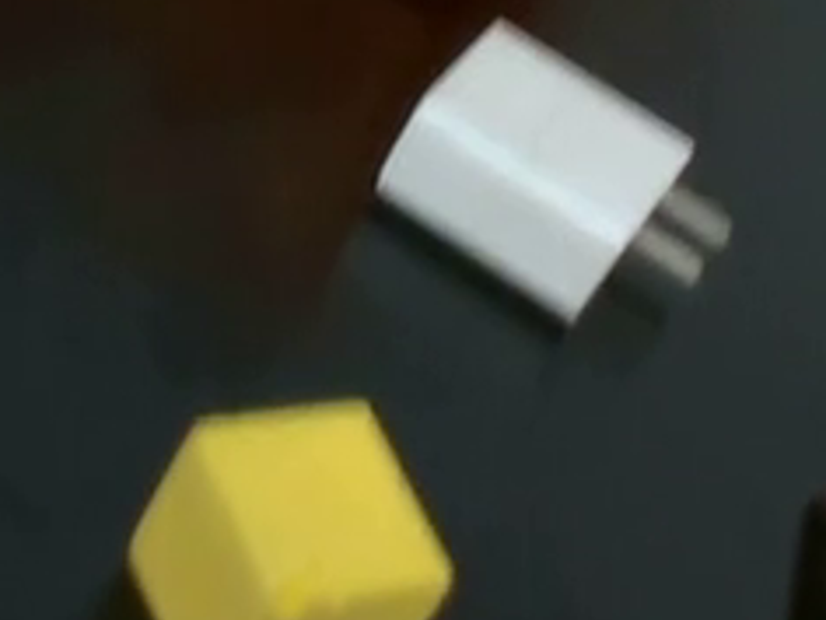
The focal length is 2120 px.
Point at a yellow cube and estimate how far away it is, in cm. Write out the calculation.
Pixel: (292, 569)
Edges: (151, 616), (418, 501)
Span in the image = √((418 − 151)² + (616 − 501)²) = 291 px
Physical span ≈ 4.9 cm
Depth = focal length × physical span / span in the image = 2120 × 4.9 / 291 = 35.7 cm
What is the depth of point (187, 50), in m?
0.483
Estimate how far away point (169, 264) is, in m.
0.429
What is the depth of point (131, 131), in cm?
45.6
